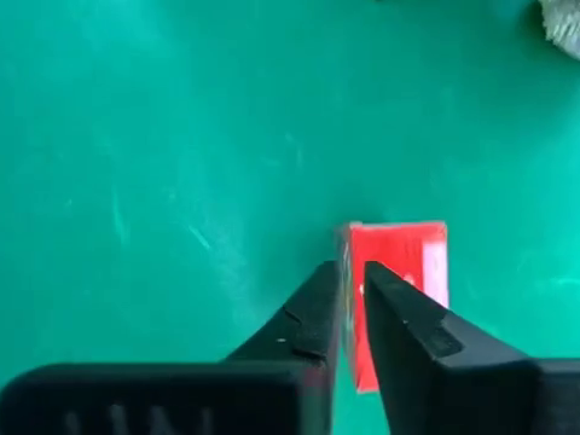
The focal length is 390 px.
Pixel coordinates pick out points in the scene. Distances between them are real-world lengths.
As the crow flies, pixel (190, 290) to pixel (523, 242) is 9.8 inches.
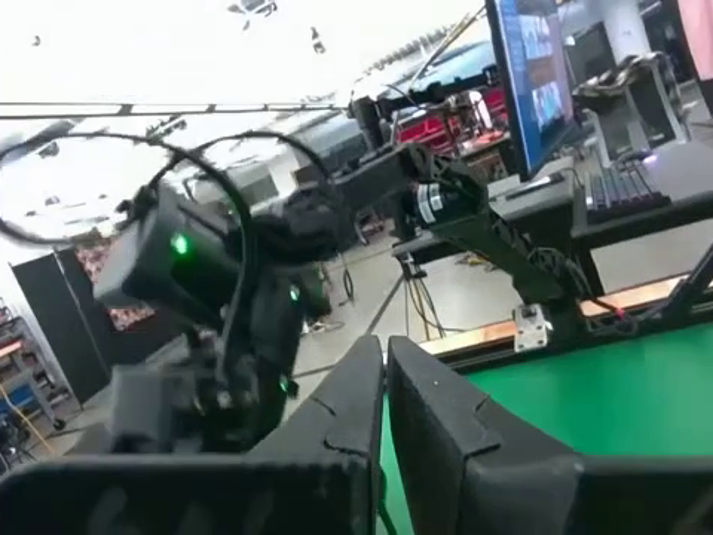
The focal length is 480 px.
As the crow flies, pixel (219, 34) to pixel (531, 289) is 189.1 inches.
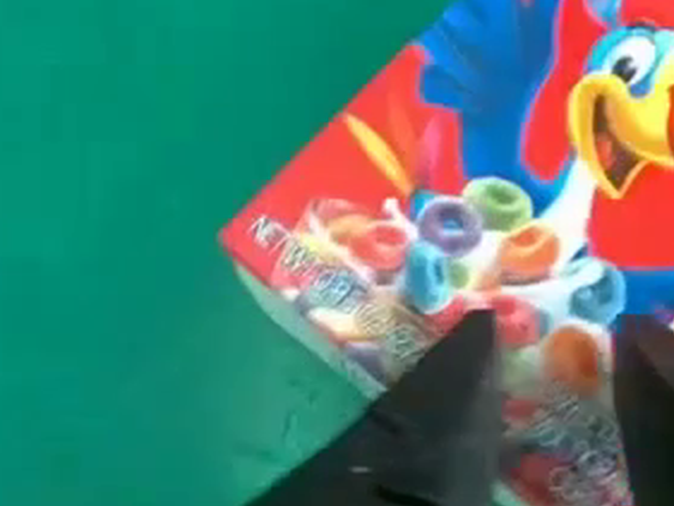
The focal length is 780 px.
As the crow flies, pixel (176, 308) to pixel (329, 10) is 2.9 inches.
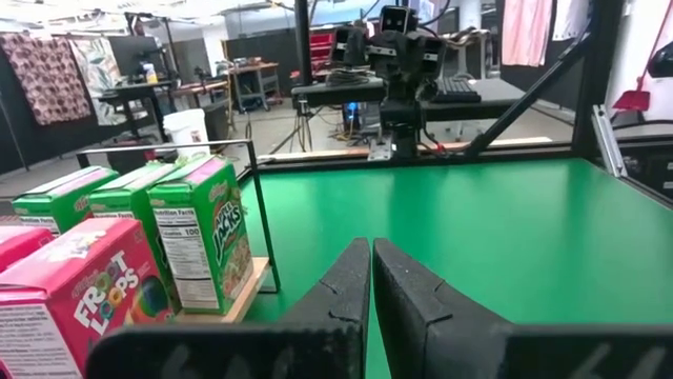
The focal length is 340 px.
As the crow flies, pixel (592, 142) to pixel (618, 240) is 13.1 inches.
